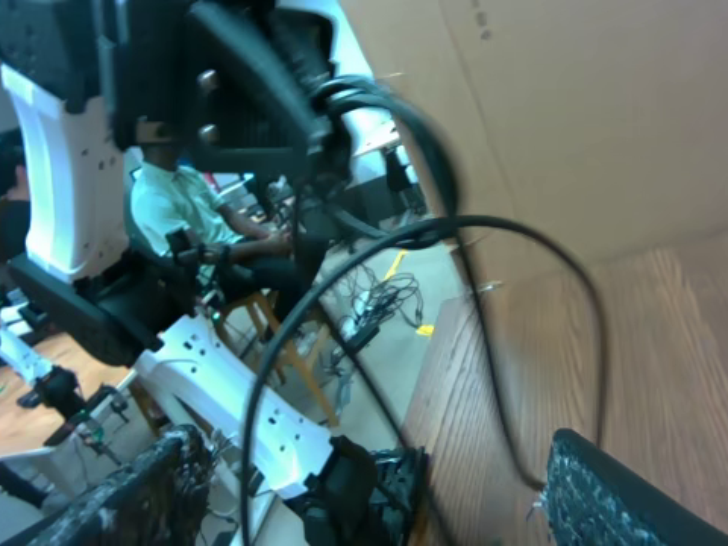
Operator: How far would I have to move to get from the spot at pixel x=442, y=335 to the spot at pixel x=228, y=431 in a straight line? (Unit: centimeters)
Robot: Estimated: 51.7 centimeters.
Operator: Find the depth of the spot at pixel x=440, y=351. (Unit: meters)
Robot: It's 0.855 meters away.
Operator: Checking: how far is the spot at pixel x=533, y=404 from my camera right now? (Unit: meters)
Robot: Roughly 0.654 meters from the viewpoint.
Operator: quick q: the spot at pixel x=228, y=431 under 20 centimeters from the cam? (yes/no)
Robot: no
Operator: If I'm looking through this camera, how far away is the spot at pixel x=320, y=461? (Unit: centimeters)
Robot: Its depth is about 48.1 centimeters.
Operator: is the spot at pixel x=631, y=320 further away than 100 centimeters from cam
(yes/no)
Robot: no
